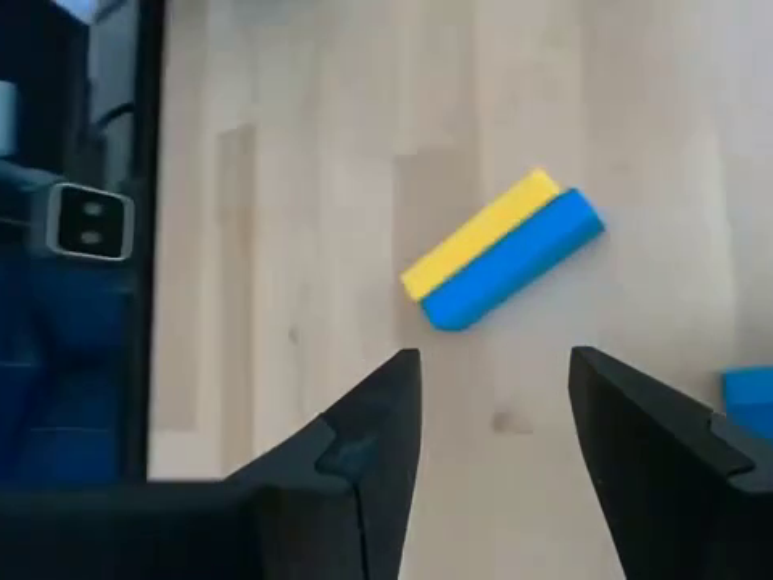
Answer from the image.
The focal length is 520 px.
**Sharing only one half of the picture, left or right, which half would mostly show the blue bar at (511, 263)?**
Right

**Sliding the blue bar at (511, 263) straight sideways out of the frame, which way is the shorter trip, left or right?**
Right

